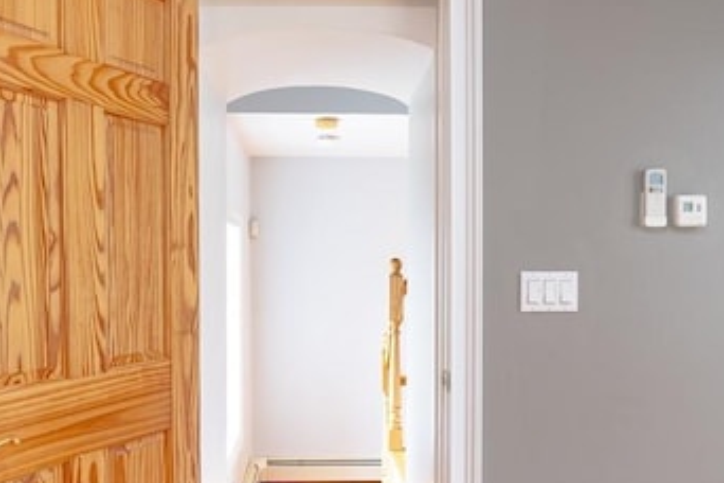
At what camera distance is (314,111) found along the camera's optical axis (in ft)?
13.2

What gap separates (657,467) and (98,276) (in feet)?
5.36

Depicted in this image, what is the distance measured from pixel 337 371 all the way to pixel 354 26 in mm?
4381

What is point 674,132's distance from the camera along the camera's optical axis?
6.57 feet

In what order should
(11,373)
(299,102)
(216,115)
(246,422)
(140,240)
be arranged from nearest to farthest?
(11,373) → (140,240) → (216,115) → (299,102) → (246,422)

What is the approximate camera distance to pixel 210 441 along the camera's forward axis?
7.84ft

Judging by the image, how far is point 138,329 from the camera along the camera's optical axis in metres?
1.66

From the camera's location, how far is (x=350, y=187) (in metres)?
6.10

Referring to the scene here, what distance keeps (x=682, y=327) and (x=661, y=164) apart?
472 mm

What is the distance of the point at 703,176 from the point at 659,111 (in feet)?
0.75

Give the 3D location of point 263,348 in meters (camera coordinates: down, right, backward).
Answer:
(0.98, -0.90, -6.10)

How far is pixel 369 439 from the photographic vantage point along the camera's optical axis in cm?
613

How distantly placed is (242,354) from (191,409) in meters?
3.72

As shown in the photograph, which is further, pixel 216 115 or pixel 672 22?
pixel 216 115

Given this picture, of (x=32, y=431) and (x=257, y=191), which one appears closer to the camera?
(x=32, y=431)

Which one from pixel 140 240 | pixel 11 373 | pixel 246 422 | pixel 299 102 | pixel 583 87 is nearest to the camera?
pixel 11 373

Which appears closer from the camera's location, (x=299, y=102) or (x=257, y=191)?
(x=299, y=102)

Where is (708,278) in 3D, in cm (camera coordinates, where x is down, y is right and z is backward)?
(11, 99, -201)

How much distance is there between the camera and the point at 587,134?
1.99 meters

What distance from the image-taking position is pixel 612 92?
1.99m

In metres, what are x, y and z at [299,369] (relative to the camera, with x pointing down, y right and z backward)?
(1.17, -0.57, -6.10)

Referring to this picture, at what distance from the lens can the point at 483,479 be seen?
6.40 feet

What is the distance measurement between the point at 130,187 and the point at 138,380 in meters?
0.48
